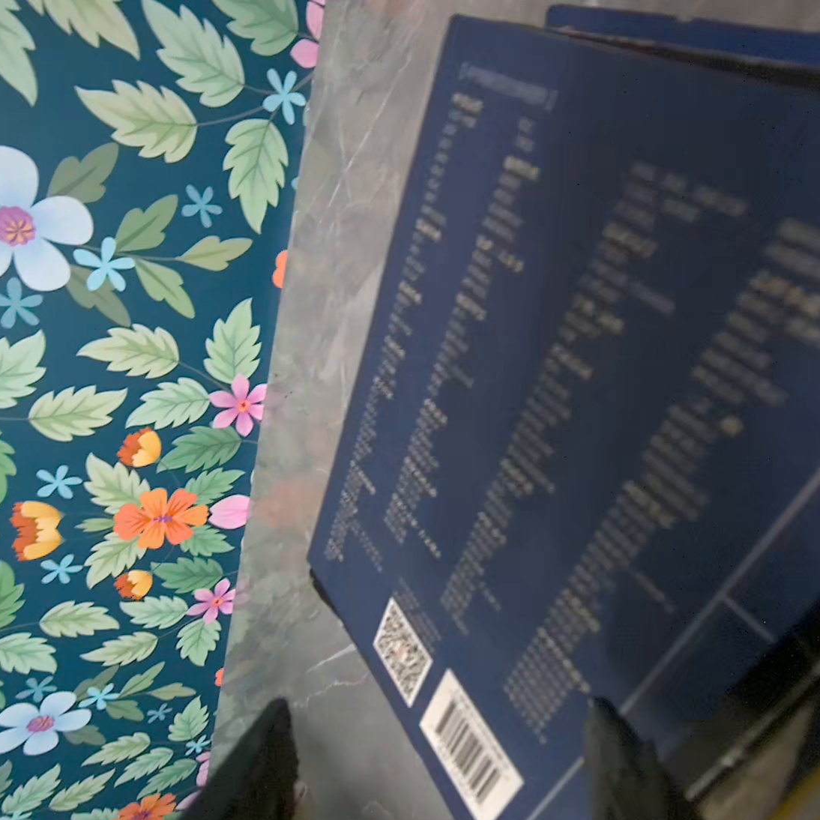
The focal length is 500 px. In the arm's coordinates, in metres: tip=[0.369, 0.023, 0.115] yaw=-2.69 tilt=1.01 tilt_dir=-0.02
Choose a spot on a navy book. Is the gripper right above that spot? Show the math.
Navy book: pixel (694, 350)
Going straight down, the gripper lands at: (573, 662)
Error right in the picture ≈ 0.025 m
Error up in the picture ≈ 0.067 m
Picture right, in the arm's axes = (cos(yaw), sin(yaw)) = (cos(-2.69), sin(-2.69)) = (-0.900, -0.436)
Picture up, in the arm's axes = (-sin(yaw), cos(yaw)) = (0.436, -0.900)
Move = error right × picture right + error up × picture up = 0.025 × (-0.900, -0.436) + 0.067 × (0.436, -0.900) = (0.007, -0.071) m
Goal = tip + move = (0.369, 0.023) + (0.007, -0.071) = (0.376, -0.048) m
Length of the move = √(0.007² + (-0.071)²) = 0.071 m
Lined up (within 0.02 m)? 0.071 ≥ 0.02, so no
